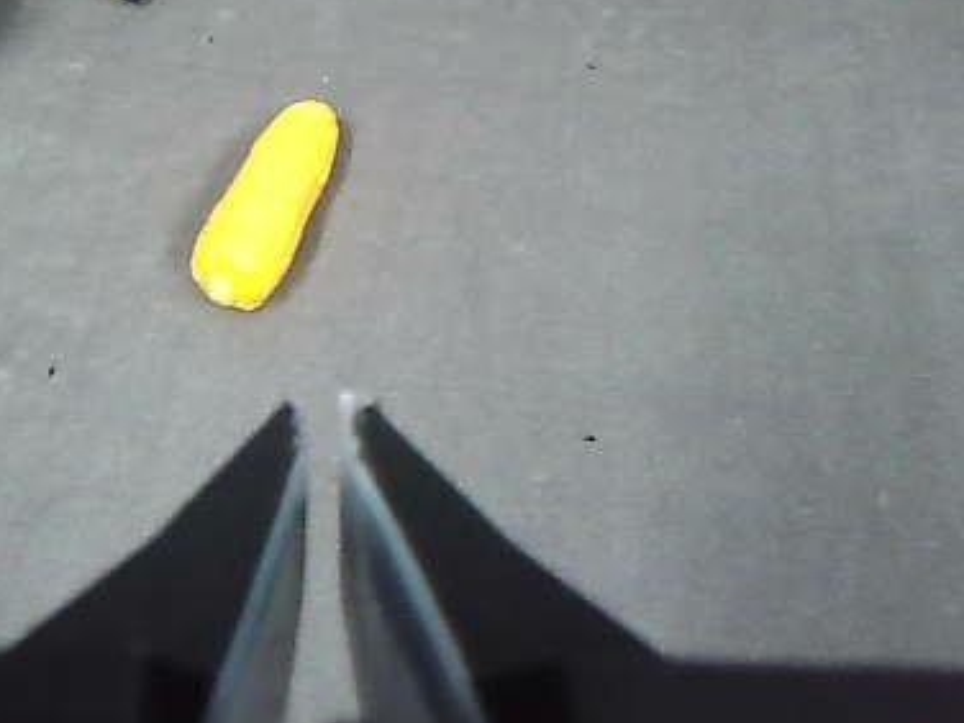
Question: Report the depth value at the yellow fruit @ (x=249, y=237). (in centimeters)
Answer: Approximately 53.9 cm.

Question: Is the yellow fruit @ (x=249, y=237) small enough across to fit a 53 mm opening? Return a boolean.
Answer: true

